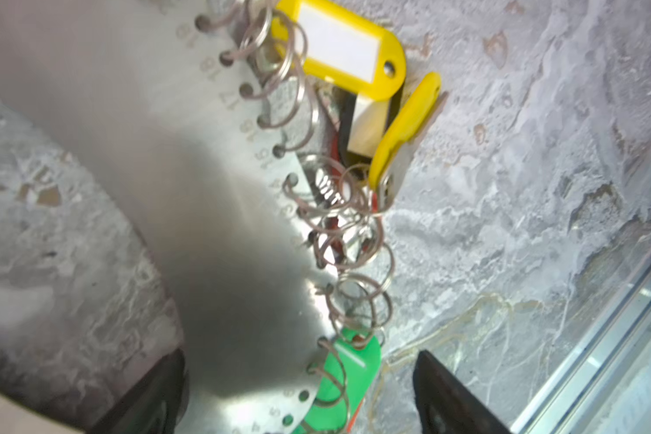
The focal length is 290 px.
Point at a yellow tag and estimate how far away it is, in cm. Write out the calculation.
Location: (354, 54)
Edges: (322, 78), (354, 14)
Span in pixels = sqrt((354 - 322)^2 + (78 - 14)^2) = 72 px
Physical span: about 2.2 cm
Depth = focal length * physical span / span in pixels = 290 * 2.2 / 72 = 8.9 cm
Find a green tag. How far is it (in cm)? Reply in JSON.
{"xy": [363, 362], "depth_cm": 11.5}
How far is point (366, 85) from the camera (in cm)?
9.8
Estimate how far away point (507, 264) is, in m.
0.15
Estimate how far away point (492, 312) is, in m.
0.15
